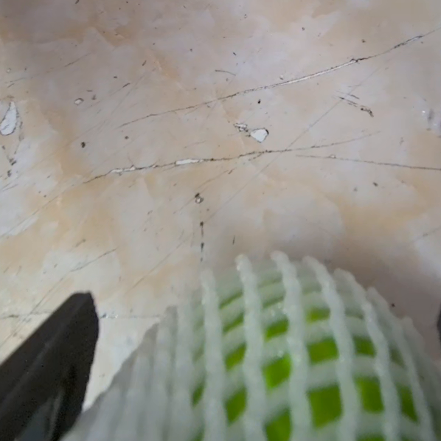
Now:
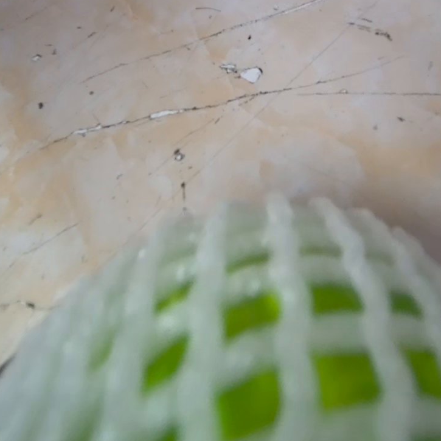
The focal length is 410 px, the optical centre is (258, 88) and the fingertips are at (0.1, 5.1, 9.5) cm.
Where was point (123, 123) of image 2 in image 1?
[153, 167]
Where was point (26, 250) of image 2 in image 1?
[73, 268]
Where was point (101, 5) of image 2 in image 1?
[134, 58]
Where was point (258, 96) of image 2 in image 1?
[264, 154]
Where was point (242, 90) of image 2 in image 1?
[251, 148]
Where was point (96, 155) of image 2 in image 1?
[130, 192]
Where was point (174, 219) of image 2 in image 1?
[194, 252]
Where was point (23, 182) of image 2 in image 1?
[69, 211]
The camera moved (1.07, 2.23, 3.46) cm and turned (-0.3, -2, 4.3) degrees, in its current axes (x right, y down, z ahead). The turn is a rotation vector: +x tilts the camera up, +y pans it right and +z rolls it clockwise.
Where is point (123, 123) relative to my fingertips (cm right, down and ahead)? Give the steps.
Same point in image 1: (153, 167)
Lens distortion: small
Corrected for the turn = (153, 167) rotated by (0.3, 2, -4.3) degrees = (174, 171)
Disparity in x = 174 - 123 = 51 px
Pixels from centre = 174 - 258 = -84 px
Depth = (focal length * move right - pixels from centre * move ahead) / disparity = (410 * 1.07 - (-84) * 3.46) / 51 = (438.7 - (-290.64)) / 51 = 729.34 / 51 = 14.3 cm
Right of the camera = (x - centre x) * depth / focal length = (123 - 258) * 14.3 / 410 = -4.7 cm
Down from the camera = (y - centre y) * depth / focal length = (123 - 88) * 14.3 / 410 = 1.2 cm
From the fingertips = (right, down, depth) - fingertips = (-4.7, 1.2, 14.3) - (0.1, 5.1, 9.5) = (-4.8, -3.9, 4.8) cm
Would the fingertips close on that exact spot? no
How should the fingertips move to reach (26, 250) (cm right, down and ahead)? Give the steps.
Same point in image 1: (73, 268)
Lens distortion: small
Corrected for the turn = (73, 268) rotated by (0.3, 2, -4.3) degrees = (104, 275)
Disparity in x = 104 - 26 = 78 px
Pixels from centre = 104 - 258 = -154 px
Depth = (focal length * move right - pixels from centre * move ahead) / disparity = (410 * 1.07 - (-154) * 3.46) / 78 = (438.7 - (-532.84)) / 78 = 971.54 / 78 = 12.5 cm
Right of the camera: about -7.1 cm
Down from the camera: about 4.6 cm
From the fingertips = (right, down, depth) - fingertips = (-7.1, 4.6, 12.5) - (0.1, 5.1, 9.5) = (-7.2, -0.5, 3.0) cm
Would the fingertips close on that exact spot? no
